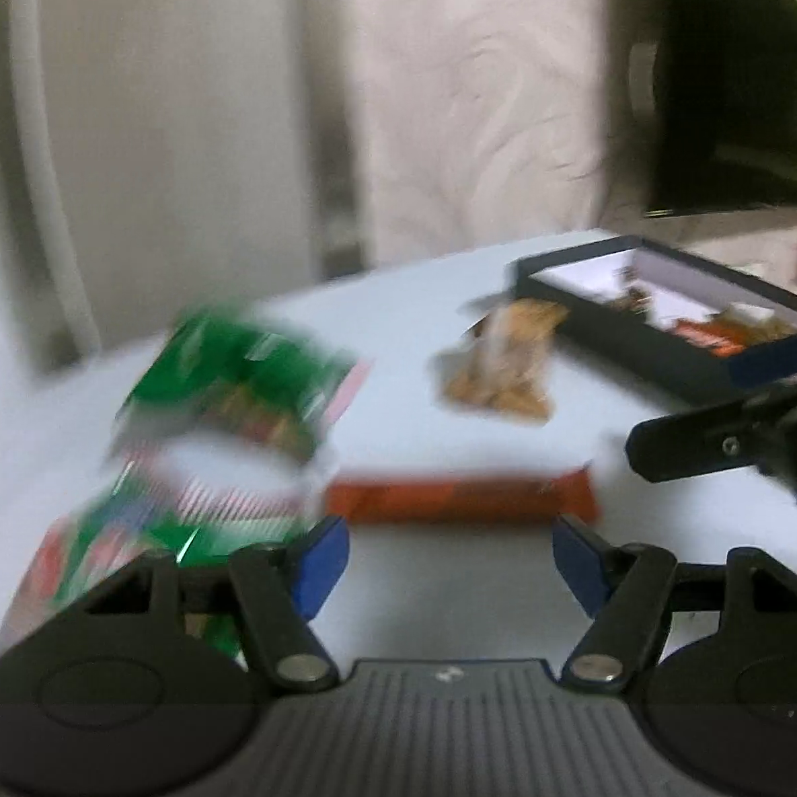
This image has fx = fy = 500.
Question: Looking at this photo's reflection in a mirror, which side of the picture is the dark box at (632, 345) on, left or right?
(A) right
(B) left
Answer: B

Question: Which way should the dark box at (632, 345) slide to get closer to the centre of the photo, right or left?
(A) left
(B) right
Answer: A

Question: Would the claim 'the orange bar sits to the left of the dark TV screen from the camera's view' be a mistake?
(A) no
(B) yes
Answer: A

Question: Which of the dark TV screen or the orange bar would a ball rolled straight from the camera at constant speed hit first, if aimed at each in turn?
(A) the dark TV screen
(B) the orange bar
Answer: B

Question: Reading across the image the way English is read, which one comes earlier, the dark TV screen or the orange bar?
(A) the dark TV screen
(B) the orange bar
Answer: B

Question: If the photo were read like a map with north at the top, which of the dark TV screen or the orange bar would be further north?
(A) the dark TV screen
(B) the orange bar
Answer: A

